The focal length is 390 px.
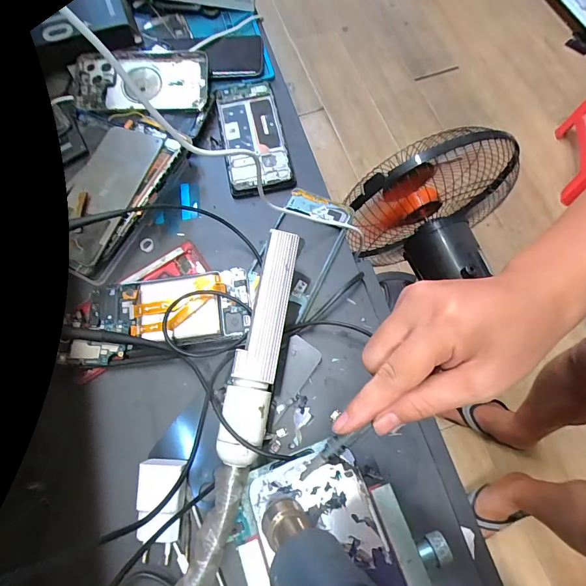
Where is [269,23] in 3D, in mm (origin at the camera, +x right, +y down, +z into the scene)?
(-102, -1161, 1685)

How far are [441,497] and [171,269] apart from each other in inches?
12.77

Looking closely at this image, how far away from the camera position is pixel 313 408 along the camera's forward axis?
0.351m

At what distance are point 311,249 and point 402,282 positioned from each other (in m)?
0.814

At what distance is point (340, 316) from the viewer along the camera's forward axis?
0.376 m

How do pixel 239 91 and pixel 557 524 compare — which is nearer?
pixel 239 91

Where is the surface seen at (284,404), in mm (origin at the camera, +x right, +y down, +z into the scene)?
(-7, 99, 351)

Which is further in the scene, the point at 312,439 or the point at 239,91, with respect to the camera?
the point at 239,91

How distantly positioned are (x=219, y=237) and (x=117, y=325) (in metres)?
0.135

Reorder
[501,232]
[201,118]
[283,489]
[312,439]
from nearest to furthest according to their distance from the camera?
1. [283,489]
2. [312,439]
3. [201,118]
4. [501,232]

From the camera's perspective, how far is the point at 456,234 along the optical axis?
639mm

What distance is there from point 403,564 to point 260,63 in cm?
53.8

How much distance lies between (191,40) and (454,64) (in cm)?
133.0

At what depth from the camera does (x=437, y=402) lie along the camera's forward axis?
0.241 meters

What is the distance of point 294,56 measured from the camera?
5.182 ft

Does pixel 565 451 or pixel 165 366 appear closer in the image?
pixel 165 366

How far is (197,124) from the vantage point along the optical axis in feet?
1.516

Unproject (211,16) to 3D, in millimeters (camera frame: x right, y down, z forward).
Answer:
(-115, -390, 553)

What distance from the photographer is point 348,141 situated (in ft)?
4.686

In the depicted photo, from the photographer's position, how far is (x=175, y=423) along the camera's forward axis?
1.143 feet

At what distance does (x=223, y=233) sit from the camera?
42.2 cm

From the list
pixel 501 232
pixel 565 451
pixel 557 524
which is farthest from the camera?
pixel 501 232

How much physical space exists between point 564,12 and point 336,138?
3.303 feet
